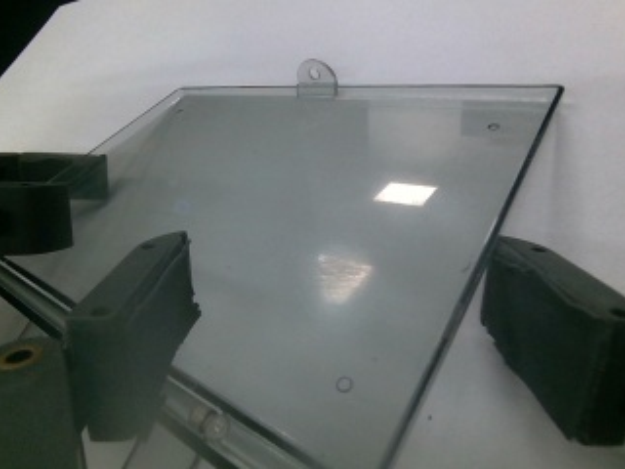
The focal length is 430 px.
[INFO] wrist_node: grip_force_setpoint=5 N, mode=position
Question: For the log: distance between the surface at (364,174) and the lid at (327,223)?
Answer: 2.5cm

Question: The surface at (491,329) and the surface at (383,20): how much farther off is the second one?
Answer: 8.5cm

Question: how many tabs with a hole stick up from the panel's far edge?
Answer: One

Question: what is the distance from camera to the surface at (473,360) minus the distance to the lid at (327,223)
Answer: -2.8cm

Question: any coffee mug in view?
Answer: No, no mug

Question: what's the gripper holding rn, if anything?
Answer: Nothing, jaws are open

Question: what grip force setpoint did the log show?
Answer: 5 N

